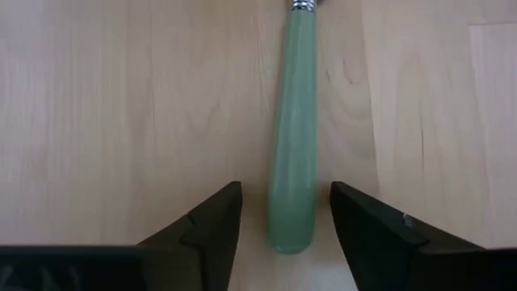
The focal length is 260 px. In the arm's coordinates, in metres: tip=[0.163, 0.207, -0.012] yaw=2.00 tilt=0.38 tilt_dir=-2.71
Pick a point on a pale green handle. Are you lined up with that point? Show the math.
Pale green handle: at (293, 178)
Spot straight below the gripper: (284, 191)
Error right in the image ≈ 0.002 m
Error up in the image ≈ 0.007 m
Image right, in the arm's axes = (cos(yaw), sin(yaw)) = (cos(2.00), sin(2.00)) = (-0.416, 0.909)
Image up, in the arm's axes = (-sin(yaw), cos(yaw)) = (-0.909, -0.416)
Move = error right × image right + error up × image up = 0.002 × (-0.416, 0.909) + 0.007 × (-0.909, -0.416) = (-0.007, -0.001) m
Target = tip + move = (0.163, 0.207) + (-0.007, -0.001) = (0.156, 0.206) m
Distance to move = √((-0.007)² + (-0.001)²) = 0.007 m
Lined up (within 0.02 m)? 0.007 < 0.02, so yes
